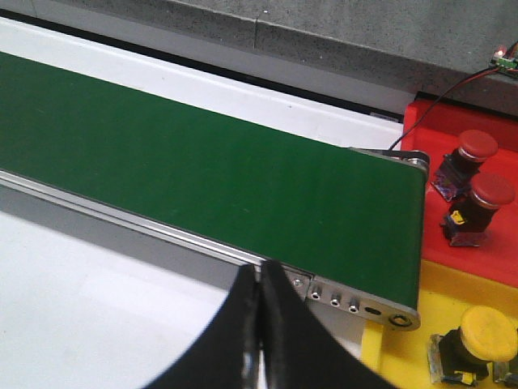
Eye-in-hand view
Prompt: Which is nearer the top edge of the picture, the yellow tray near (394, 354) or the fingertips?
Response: The fingertips.

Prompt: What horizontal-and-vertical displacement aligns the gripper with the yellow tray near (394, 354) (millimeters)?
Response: 111 mm to the right / 178 mm down.

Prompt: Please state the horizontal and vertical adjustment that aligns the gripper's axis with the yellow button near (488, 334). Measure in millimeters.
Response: 153 mm to the right / 119 mm down.

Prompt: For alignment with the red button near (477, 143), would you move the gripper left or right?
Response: Right.

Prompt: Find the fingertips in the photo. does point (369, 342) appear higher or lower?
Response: Lower.

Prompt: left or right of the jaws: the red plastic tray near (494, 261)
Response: Right.

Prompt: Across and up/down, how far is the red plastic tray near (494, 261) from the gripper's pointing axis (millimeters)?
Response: 234 mm to the right / 142 mm down.

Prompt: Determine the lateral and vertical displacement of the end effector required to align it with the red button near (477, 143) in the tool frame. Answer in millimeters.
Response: 219 mm to the right / 33 mm down.

